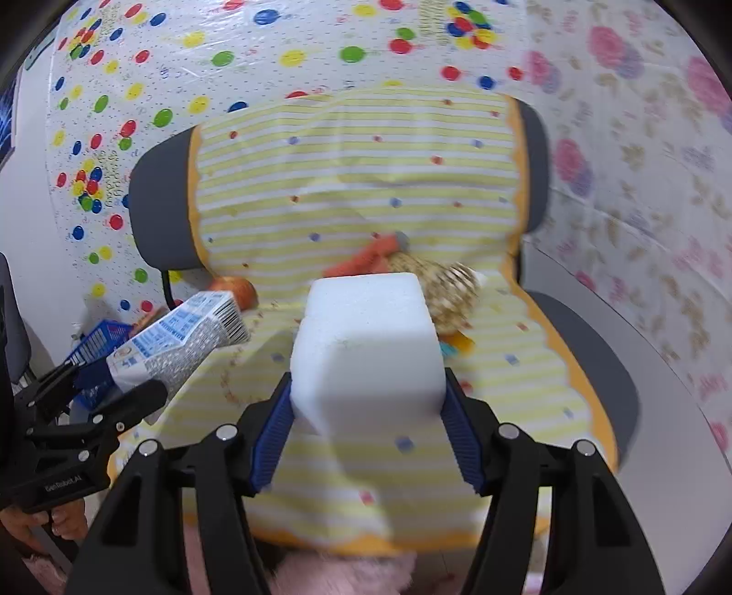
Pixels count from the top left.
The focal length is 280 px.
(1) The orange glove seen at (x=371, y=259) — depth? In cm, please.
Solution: 42.6
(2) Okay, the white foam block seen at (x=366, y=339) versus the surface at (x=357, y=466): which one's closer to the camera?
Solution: white foam block seen at (x=366, y=339)
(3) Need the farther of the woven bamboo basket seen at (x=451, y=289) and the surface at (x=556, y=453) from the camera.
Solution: woven bamboo basket seen at (x=451, y=289)
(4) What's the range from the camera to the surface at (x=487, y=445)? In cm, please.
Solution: 7.4
